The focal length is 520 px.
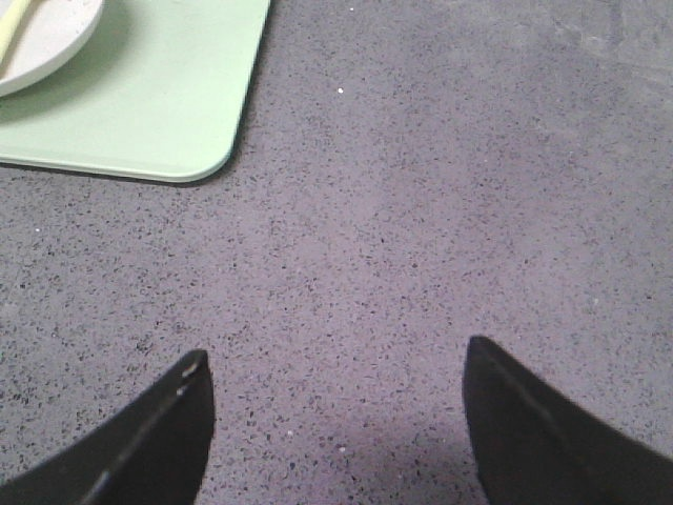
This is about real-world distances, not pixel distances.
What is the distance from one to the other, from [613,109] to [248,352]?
1.142 feet

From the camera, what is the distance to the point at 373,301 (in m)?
0.31

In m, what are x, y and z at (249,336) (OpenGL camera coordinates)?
(-0.047, -0.054, -0.294)

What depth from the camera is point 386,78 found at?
1.395 ft

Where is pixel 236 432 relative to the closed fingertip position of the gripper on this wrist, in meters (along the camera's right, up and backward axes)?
(-0.052, -0.066, -0.148)

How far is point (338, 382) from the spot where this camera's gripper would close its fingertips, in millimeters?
172

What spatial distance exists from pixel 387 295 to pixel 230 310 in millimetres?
94

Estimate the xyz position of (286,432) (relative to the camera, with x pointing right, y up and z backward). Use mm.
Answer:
(-24, -99, -267)

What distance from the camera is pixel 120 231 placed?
0.33 metres

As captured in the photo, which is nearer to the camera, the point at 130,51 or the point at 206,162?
the point at 206,162

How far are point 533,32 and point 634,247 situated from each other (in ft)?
0.76

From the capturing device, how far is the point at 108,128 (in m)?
0.37

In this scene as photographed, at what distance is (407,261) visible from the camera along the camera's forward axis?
329mm

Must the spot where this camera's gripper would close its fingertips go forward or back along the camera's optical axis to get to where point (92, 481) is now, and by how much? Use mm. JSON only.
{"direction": "back", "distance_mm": 49}

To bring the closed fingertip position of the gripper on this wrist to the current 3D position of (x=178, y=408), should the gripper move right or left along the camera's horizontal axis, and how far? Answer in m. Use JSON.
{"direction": "left", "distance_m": 0.030}

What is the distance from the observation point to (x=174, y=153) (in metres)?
0.36

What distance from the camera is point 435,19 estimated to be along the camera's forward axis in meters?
0.47

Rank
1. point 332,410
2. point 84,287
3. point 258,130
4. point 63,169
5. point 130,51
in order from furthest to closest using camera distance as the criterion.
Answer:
1. point 130,51
2. point 258,130
3. point 63,169
4. point 84,287
5. point 332,410

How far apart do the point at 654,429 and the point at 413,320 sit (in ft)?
0.46

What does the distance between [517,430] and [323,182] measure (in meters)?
0.29

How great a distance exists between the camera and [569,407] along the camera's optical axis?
8.4cm

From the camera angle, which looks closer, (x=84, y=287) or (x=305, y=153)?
(x=84, y=287)

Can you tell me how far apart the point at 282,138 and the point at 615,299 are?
9.71 inches

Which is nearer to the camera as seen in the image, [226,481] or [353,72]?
[226,481]

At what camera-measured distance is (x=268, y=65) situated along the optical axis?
0.42 metres

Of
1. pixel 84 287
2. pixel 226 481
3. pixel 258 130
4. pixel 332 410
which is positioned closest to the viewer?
pixel 226 481

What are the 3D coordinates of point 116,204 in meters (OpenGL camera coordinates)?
(-0.141, 0.023, -0.337)
